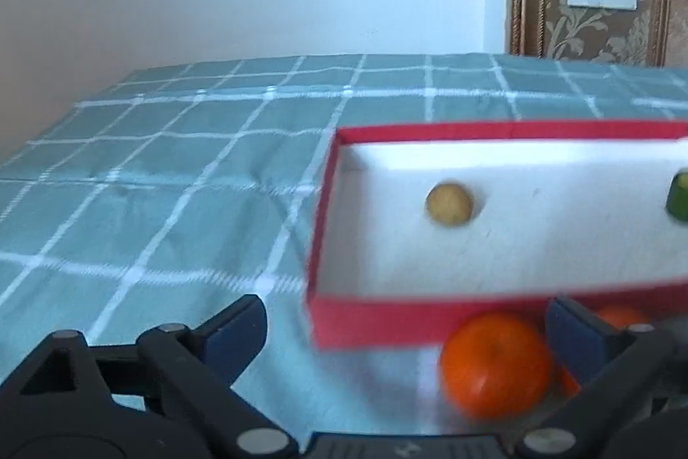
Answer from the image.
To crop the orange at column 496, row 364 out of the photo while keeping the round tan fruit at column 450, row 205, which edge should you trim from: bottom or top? Bottom.
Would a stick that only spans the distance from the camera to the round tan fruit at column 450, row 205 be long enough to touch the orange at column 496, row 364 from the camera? Yes.
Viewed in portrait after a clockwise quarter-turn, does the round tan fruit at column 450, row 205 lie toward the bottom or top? Bottom.
